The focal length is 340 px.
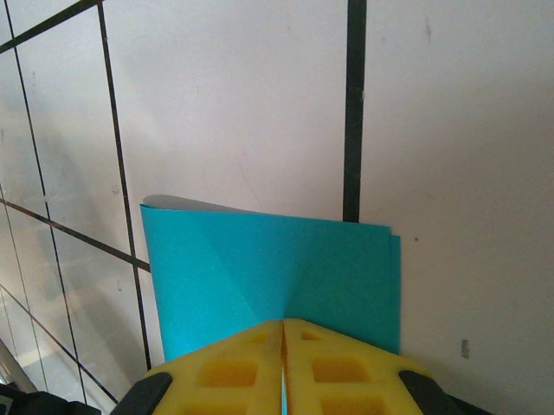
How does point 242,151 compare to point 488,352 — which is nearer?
point 488,352

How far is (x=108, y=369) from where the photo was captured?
0.195 m

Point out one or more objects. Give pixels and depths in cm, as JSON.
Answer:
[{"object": "layered sheet", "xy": [260, 264], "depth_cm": 9.5}]

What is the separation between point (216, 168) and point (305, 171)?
3.1cm

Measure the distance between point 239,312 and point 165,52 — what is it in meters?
0.083

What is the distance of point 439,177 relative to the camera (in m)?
0.061

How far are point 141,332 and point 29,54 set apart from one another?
15.0cm

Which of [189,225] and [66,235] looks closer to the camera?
[189,225]

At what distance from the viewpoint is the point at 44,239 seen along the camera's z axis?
0.222 m

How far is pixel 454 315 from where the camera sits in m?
0.064

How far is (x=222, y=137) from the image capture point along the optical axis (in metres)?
0.095

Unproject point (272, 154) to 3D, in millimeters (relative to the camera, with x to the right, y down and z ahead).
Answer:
(-1, -14, 85)

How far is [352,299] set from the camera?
78 millimetres

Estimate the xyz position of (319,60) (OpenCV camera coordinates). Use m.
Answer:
(0.009, -0.032, 0.071)

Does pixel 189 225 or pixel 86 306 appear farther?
pixel 86 306

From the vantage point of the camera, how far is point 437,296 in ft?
0.216

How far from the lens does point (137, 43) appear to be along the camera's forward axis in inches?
4.36

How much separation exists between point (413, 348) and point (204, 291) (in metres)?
0.069
